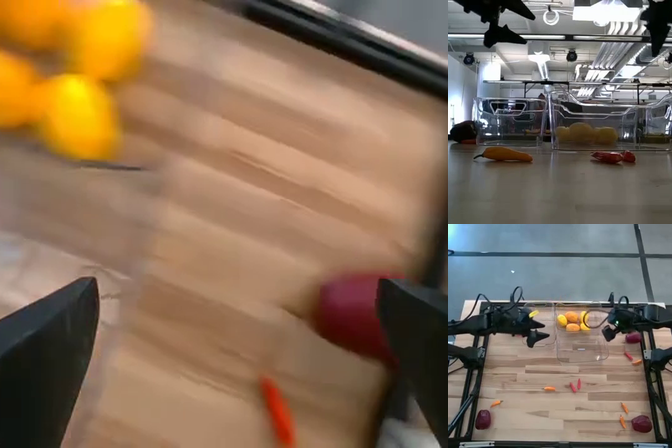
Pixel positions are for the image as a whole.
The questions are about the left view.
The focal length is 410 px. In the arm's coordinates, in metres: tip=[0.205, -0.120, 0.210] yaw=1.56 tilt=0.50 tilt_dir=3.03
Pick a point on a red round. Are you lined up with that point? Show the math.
Red round: pixel (356, 314)
Where the gripper would land: (206, 285)
Offset right in the image: about 0.107 m
Offset up in the image: about -0.021 m
Image right, in the arm's axes = (cos(yaw), sin(yaw)) = (cos(1.56), sin(1.56)) = (0.011, 1.000)
Image up, in the arm's axes = (-sin(yaw), cos(yaw)) = (-1.000, 0.011)
Move = offset right * image right + offset up * image up = 0.107 * (0.011, 1.000) + (-0.021) * (-1.000, 0.011) = (0.022, 0.107) m
Target = tip + move = (0.205, -0.120) + (0.022, 0.107) = (0.227, -0.013) m
Distance to move = sqrt(0.022^2 + 0.107^2) = 0.109 m
Lined up (within 0.02 m)? 0.109 >= 0.02, so no
